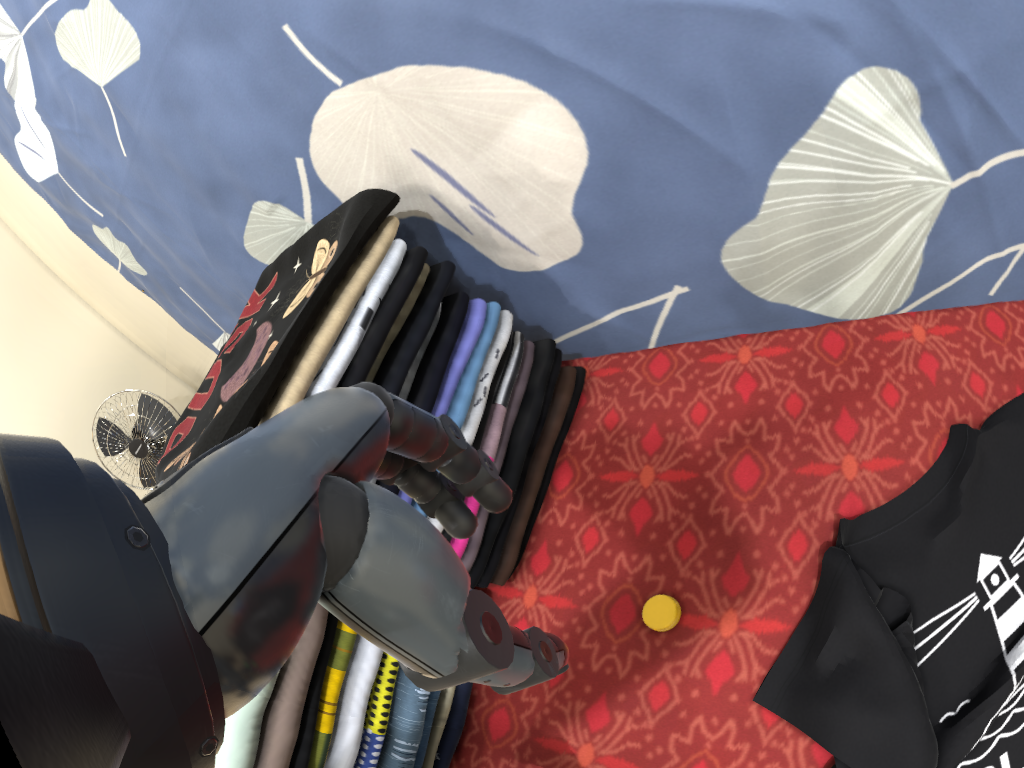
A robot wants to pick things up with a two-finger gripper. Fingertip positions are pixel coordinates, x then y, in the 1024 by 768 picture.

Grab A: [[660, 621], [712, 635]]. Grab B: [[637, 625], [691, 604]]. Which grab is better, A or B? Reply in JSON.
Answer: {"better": "B", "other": "finger_hits_object"}

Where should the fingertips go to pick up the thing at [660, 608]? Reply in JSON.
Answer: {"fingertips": [[648, 640], [677, 586]]}

